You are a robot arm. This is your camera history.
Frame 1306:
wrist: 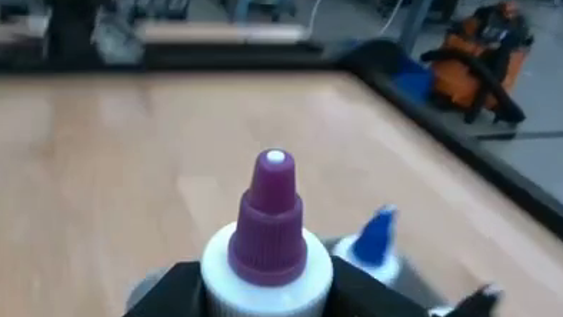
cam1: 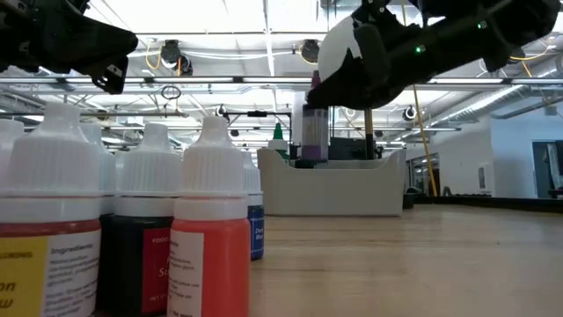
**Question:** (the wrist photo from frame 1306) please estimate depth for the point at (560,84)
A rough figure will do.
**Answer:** About 3.68 m.

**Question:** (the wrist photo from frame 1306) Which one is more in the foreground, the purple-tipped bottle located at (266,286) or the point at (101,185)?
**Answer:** The purple-tipped bottle located at (266,286).

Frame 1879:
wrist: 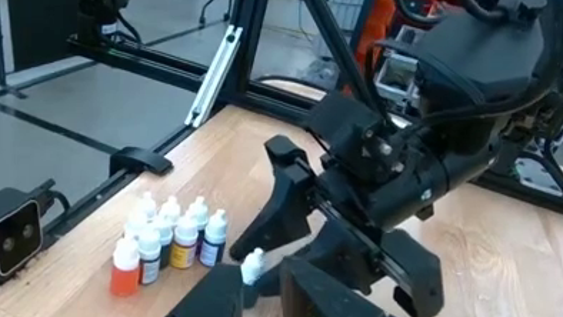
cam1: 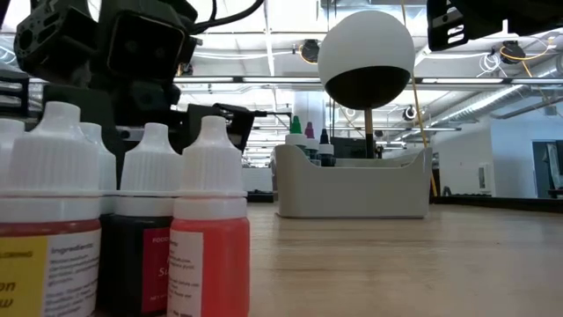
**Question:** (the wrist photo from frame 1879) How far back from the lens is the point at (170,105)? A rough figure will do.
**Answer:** About 2.66 m.

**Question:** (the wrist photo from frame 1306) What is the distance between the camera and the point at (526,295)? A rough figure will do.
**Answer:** About 0.35 m.

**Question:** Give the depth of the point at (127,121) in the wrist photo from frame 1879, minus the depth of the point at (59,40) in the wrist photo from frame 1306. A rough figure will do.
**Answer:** 1.84 m.

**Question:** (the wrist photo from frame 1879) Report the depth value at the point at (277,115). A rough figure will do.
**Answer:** About 0.66 m.

